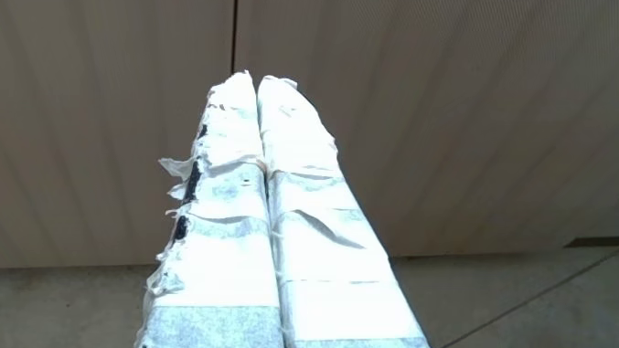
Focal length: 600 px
(1) Compute the depth of the point at [133, 220] in camera coordinates. Report lengths in mm.
Solution: 598
(2) Compute the depth of the point at [452, 250] in camera coordinates. Report lengths in mm.
Solution: 771
(3) Compute the depth of the point at [478, 198] in camera coordinates. Report lengths in mm.
Solution: 648
(4) Compute the depth of the point at [487, 157] in camera coordinates. Report lengths in mm.
Solution: 572
(5) Compute the depth of the point at [26, 179] in camera coordinates. Report lengths in mm.
Solution: 505
(6) Compute the depth of the point at [410, 233] in camera coordinates. Report lengths in mm.
Solution: 706
(7) the camera and the point at [421, 6] less than 200 mm apart? Return a boolean.
Solution: false
